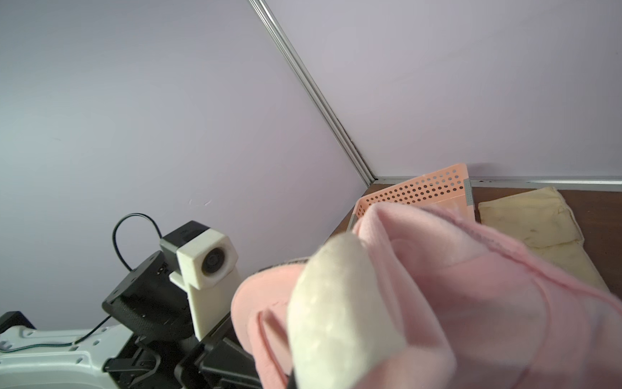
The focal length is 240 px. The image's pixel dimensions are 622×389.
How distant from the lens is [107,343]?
0.267 m

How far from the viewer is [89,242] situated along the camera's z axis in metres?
0.573

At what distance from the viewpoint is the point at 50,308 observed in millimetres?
550

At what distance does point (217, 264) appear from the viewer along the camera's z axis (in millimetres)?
188

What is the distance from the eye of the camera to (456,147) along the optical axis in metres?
0.570

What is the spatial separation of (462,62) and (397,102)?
0.177 metres

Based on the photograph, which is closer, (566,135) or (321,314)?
(321,314)

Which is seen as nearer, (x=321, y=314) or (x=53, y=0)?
(x=321, y=314)

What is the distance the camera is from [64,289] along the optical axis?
21.94 inches

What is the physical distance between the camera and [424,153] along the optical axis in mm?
651

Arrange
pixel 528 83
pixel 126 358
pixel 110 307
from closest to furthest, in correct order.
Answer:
pixel 110 307
pixel 126 358
pixel 528 83

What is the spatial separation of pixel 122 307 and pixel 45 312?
1.809 feet

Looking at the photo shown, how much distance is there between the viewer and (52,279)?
1.795ft

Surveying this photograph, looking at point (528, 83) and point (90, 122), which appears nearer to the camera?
point (528, 83)

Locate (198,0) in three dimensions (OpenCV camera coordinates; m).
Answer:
(-0.285, -0.462, 0.633)

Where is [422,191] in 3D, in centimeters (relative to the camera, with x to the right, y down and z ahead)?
(29.5, -0.6, 61.9)

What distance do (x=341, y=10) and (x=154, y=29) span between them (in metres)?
0.450

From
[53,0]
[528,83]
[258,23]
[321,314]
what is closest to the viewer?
[321,314]

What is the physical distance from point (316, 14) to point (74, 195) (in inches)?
26.76

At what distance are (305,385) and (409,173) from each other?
0.767 metres

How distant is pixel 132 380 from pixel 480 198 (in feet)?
2.177

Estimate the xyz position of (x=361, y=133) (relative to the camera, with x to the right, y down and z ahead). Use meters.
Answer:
(0.170, -0.185, 0.785)

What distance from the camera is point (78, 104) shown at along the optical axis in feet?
1.795
